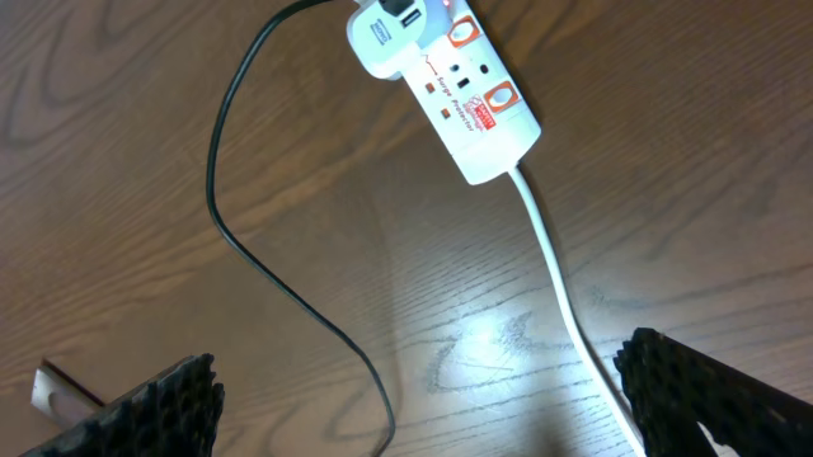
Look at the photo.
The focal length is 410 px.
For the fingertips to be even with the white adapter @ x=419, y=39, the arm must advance 9.0 in.
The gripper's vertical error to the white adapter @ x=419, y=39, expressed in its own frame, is 2.8 in up.
